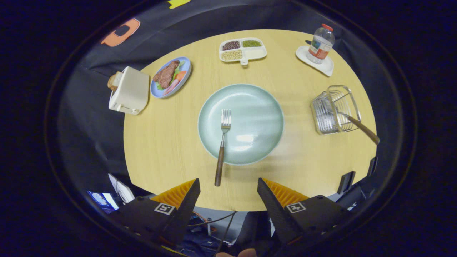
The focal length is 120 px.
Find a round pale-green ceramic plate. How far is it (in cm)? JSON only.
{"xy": [257, 117], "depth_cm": 26.5}
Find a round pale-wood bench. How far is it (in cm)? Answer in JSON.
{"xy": [167, 142], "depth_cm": 32.6}
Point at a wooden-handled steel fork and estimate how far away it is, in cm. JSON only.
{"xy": [221, 146], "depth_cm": 26.0}
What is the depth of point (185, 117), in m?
0.32
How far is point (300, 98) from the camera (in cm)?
24.8
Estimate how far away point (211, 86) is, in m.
0.32
